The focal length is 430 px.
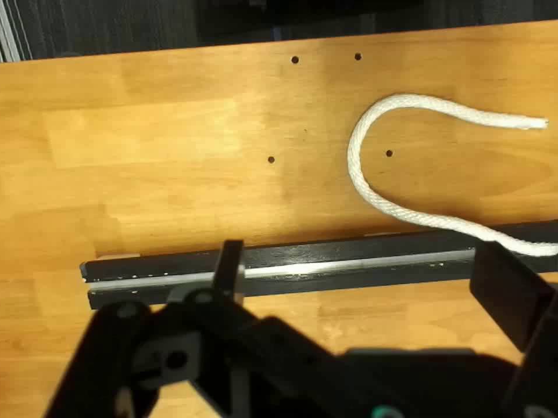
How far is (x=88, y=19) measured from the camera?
1420 mm

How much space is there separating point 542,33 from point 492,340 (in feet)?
1.402

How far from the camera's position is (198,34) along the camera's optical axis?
1401 millimetres

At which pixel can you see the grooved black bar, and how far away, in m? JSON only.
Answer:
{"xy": [343, 255], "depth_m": 0.555}

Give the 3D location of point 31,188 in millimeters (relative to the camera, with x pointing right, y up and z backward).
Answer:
(-352, 28, -609)

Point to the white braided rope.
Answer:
(354, 154)

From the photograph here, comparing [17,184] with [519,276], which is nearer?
[519,276]

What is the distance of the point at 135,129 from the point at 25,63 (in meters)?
0.164

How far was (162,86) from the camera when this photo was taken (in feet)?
1.861

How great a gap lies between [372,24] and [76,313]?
3.894 feet

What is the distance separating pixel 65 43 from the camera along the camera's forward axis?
1443 mm

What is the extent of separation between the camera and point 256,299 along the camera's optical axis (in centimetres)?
63.6

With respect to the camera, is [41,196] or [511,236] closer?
[511,236]

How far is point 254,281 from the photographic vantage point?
0.569 metres

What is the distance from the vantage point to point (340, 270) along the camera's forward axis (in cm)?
56.2

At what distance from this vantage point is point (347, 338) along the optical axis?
0.646 meters

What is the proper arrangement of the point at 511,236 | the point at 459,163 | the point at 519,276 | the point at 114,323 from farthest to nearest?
the point at 459,163 > the point at 511,236 > the point at 519,276 > the point at 114,323

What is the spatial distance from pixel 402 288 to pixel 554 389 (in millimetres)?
570

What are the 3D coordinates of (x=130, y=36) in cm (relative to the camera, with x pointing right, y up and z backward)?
(-49.2, 57.4, -142.1)
